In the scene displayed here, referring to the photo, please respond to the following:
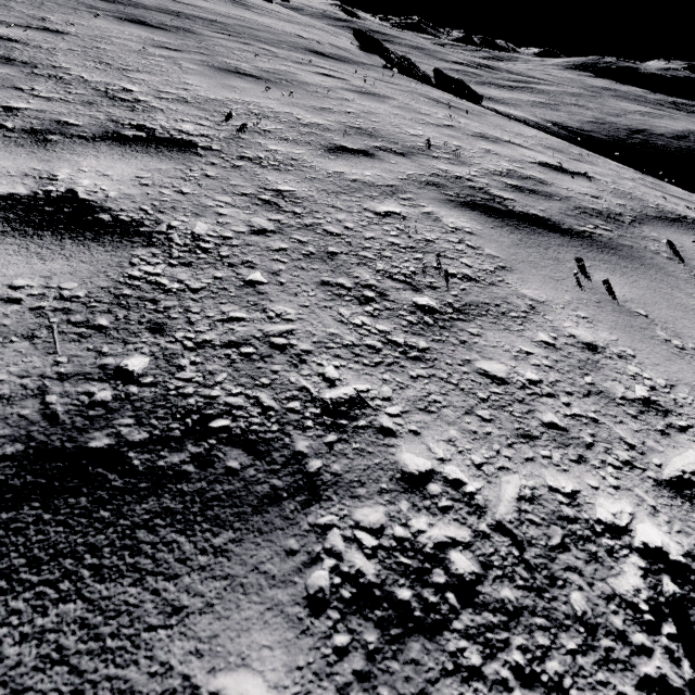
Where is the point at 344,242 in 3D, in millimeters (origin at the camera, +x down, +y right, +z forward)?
(-467, -12, 1550)

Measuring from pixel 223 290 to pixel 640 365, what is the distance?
4.91 feet

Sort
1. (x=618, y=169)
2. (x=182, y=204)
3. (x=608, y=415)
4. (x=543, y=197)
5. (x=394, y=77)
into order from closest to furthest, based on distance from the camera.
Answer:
(x=608, y=415) → (x=182, y=204) → (x=543, y=197) → (x=618, y=169) → (x=394, y=77)

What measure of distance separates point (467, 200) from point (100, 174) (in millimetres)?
2061

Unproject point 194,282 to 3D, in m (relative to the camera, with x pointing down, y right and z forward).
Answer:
(-0.21, -0.51, 1.15)

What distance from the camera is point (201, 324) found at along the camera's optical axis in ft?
3.34

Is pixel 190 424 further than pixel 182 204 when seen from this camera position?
No

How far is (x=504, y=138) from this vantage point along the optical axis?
4.56 meters

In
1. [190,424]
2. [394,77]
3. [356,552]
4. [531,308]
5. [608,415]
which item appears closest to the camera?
[356,552]

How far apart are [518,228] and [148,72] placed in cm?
386

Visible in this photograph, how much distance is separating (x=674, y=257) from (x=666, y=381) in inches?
59.4

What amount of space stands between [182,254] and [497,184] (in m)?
2.47

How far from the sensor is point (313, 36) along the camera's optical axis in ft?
53.1

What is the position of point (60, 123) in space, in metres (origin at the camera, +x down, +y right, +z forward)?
(-1.30, -1.66, 2.01)

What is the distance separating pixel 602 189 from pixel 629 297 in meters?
2.20

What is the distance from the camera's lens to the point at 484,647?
0.58m

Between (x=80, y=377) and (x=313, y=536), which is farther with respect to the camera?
(x=80, y=377)

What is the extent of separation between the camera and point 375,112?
3996mm

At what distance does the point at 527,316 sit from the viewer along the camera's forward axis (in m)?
1.37

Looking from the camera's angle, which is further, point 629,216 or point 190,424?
point 629,216

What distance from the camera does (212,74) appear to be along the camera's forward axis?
394 centimetres

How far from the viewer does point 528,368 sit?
1.13 m

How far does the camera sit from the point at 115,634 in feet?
1.69
